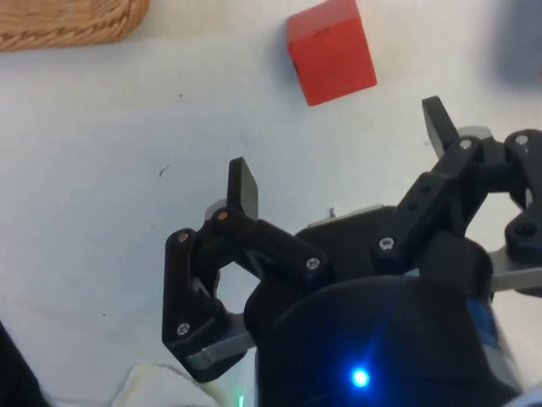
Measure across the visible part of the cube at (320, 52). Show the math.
Real size ≈ 4.8 cm
Edge pixels: (292, 62), (365, 38)
Size in pixels = sqrt((365 - 292)^2 + (62 - 38)^2) = 77 px
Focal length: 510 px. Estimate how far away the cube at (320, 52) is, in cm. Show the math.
Distance = focal length * real size / size in pixels = 510 * 4.8 / 77 = 31.8 cm
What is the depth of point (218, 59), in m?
0.390
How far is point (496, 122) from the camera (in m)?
0.412
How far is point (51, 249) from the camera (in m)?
0.518
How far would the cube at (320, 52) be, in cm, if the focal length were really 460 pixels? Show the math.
Distance = focal length * real size / size in pixels = 460 * 4.8 / 77 = 28.7 cm
